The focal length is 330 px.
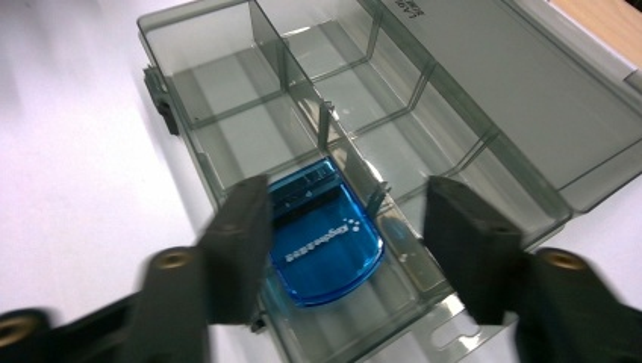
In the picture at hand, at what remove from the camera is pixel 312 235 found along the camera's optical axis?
14.6 centimetres

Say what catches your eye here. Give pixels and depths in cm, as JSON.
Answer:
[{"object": "translucent blue plastic card reader", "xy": [324, 232], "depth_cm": 14.7}]

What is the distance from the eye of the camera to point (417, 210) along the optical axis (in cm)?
17.7

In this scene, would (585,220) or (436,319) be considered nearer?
(436,319)

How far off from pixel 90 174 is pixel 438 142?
0.20 metres

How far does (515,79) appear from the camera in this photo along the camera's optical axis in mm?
223

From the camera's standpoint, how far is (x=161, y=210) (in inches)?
6.80

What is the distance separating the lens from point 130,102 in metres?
0.20

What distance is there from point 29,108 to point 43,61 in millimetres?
38

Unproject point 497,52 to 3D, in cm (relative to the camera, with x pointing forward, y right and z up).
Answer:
(23.4, 12.7, 9.2)

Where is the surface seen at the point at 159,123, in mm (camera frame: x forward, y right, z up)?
(197, -96, 35)

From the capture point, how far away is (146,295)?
5.5 cm

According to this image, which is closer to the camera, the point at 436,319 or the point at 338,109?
the point at 436,319

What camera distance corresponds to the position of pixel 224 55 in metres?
0.22

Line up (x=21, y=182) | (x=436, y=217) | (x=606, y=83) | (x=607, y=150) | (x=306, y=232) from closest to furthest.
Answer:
(x=436, y=217) < (x=306, y=232) < (x=21, y=182) < (x=607, y=150) < (x=606, y=83)

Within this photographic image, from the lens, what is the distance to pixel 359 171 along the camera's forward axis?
154 mm

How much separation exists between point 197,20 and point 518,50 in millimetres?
219

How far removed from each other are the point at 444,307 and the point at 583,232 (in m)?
0.09
